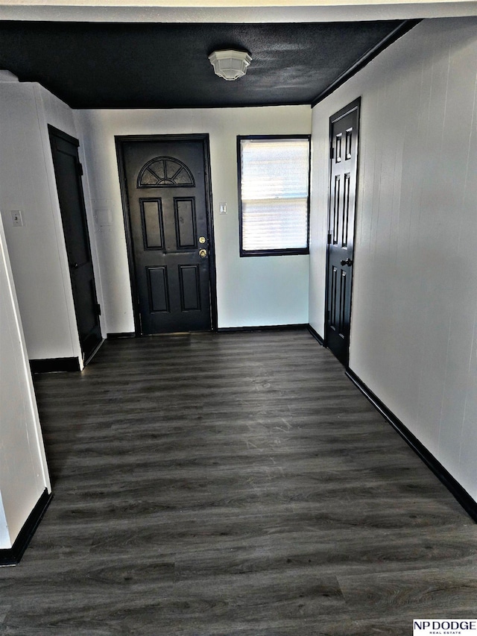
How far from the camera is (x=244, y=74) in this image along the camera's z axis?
10.3ft

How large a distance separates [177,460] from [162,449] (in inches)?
6.7

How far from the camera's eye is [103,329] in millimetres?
4840

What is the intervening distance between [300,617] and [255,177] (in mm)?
4064

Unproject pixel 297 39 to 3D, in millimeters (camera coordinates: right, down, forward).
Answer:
(377, -1797, 2629)

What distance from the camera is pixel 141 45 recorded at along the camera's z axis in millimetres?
2643

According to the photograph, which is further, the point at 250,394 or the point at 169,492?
the point at 250,394

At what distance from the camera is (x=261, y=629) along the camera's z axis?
4.88 feet

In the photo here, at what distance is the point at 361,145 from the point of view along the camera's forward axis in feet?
10.4

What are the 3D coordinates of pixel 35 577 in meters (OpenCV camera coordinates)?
(-0.86, 1.10, 1.73)

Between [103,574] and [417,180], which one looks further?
[417,180]

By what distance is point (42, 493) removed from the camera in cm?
213

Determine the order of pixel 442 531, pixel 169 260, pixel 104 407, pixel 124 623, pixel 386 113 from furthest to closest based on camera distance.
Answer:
1. pixel 169 260
2. pixel 104 407
3. pixel 386 113
4. pixel 442 531
5. pixel 124 623

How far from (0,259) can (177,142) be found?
10.3 ft

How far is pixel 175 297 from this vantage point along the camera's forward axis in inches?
191

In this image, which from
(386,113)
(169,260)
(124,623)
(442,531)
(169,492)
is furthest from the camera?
(169,260)

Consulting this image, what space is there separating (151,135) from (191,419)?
10.2 ft

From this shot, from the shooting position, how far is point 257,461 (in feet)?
8.05

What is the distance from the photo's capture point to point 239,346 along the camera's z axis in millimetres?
4492

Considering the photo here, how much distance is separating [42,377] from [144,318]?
1.40m

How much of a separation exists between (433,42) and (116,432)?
9.85ft

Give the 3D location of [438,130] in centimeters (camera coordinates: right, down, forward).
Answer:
(105, -98, 214)
